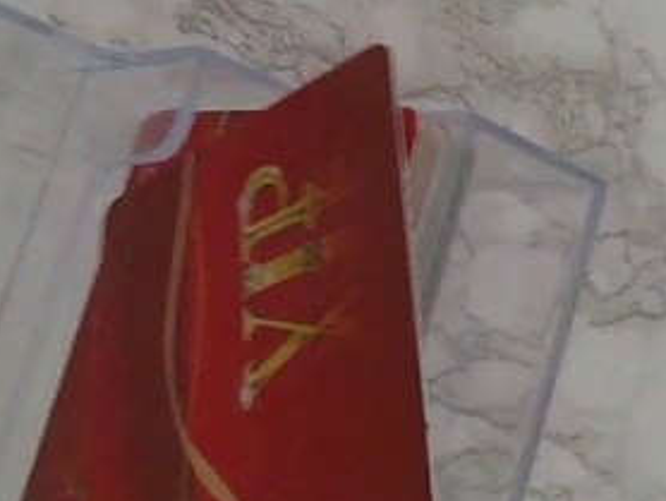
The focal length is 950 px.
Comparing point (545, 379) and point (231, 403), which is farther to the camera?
point (545, 379)

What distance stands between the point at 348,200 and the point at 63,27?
0.313 ft

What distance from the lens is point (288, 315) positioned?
0.356 ft

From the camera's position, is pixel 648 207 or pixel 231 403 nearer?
pixel 231 403

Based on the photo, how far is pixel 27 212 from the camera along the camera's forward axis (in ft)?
0.579

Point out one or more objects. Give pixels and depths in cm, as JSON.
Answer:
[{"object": "red card", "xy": [303, 389], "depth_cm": 10.2}]

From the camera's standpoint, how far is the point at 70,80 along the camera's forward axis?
18.0 centimetres

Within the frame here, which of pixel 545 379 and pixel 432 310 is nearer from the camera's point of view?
pixel 432 310

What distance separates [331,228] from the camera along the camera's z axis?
4.27 inches

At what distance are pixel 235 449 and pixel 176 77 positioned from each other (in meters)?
0.104

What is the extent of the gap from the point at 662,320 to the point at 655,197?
36 millimetres

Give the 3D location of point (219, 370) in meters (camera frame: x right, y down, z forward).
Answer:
(-0.014, 0.015, 0.116)

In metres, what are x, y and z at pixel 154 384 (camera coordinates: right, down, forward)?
(-0.024, 0.018, 0.128)

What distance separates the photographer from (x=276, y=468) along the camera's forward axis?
0.330ft

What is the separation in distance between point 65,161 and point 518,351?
127 millimetres

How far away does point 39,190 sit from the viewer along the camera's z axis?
177mm

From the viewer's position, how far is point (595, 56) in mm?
257

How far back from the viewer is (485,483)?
24.2cm
